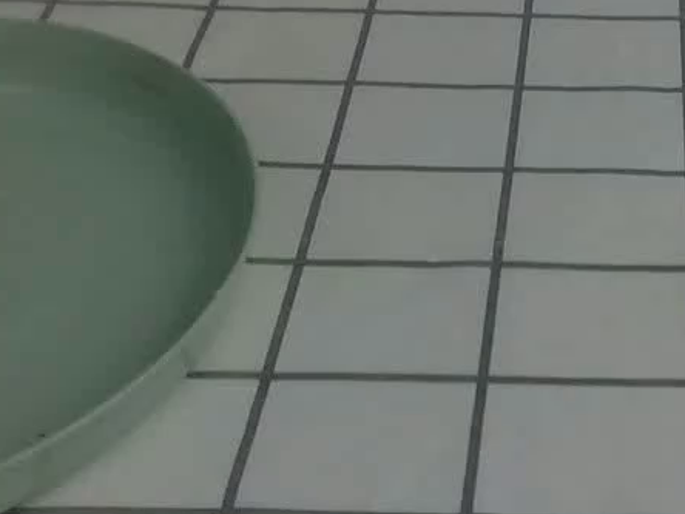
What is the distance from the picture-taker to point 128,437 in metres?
0.310

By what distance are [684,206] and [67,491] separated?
162mm

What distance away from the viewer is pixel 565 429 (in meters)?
0.295

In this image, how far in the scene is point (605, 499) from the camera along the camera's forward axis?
0.914 feet

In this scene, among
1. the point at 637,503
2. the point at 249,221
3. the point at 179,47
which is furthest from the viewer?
the point at 179,47

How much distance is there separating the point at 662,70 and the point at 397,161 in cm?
8.5

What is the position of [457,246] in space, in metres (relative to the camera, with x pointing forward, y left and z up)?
(0.348, -0.028, 0.003)

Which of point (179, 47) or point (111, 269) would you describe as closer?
point (111, 269)

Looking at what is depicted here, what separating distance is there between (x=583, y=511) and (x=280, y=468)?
65 mm

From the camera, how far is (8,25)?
15.93 inches

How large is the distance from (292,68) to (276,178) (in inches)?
2.08

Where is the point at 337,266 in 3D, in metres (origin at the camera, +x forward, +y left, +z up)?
(0.347, 0.001, -0.002)

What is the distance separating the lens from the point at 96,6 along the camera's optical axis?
1.473 feet

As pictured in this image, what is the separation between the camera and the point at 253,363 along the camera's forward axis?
324 mm

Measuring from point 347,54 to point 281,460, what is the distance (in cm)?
16.1

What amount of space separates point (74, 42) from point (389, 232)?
0.343ft

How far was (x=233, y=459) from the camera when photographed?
301 mm

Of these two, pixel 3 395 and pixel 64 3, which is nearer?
pixel 3 395

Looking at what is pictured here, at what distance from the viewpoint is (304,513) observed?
11.30 inches

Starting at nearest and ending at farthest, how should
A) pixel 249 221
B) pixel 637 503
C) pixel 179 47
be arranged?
pixel 637 503 < pixel 249 221 < pixel 179 47

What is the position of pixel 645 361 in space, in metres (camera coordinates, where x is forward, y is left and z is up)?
(0.308, -0.067, -0.023)

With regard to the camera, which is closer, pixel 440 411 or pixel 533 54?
pixel 440 411

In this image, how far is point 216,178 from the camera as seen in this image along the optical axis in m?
0.361
